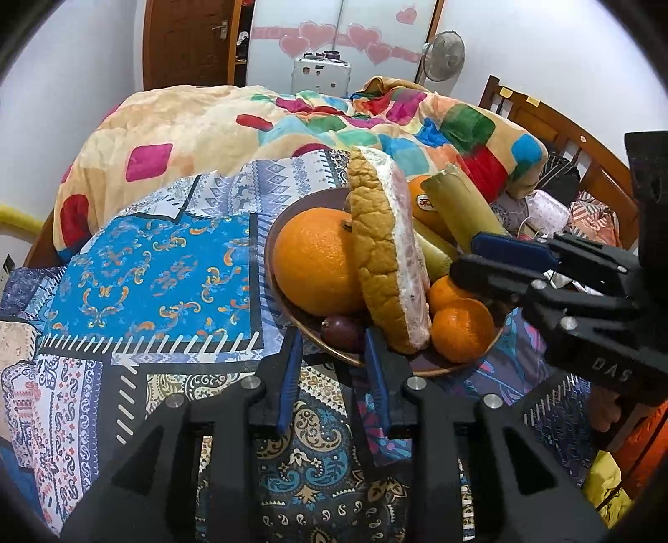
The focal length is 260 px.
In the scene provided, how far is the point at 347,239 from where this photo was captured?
130 mm

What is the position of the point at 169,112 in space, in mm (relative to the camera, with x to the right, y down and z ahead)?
(-379, -360, 413)

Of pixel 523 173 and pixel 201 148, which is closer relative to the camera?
pixel 201 148

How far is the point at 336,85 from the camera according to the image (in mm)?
1300

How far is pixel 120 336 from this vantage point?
126 millimetres

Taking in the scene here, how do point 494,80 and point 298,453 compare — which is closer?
point 298,453

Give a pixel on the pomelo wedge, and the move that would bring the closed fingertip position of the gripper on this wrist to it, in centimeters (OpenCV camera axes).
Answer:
(388, 255), offset (2.3, -4.1, -2.4)

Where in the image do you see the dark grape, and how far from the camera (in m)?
(341, 328), 0.129 m

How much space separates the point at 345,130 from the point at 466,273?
1.649 feet

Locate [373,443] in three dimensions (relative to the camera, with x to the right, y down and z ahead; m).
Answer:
(0.021, 0.093, 0.114)

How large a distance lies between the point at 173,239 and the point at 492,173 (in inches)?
25.16

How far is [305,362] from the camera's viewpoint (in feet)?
0.470

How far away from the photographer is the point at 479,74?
1142 millimetres

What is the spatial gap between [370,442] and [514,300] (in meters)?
0.102

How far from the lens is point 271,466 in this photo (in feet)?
0.324

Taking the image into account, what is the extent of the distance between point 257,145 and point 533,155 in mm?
639

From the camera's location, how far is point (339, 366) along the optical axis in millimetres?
144

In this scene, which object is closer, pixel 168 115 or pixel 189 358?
pixel 189 358

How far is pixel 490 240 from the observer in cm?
13.5
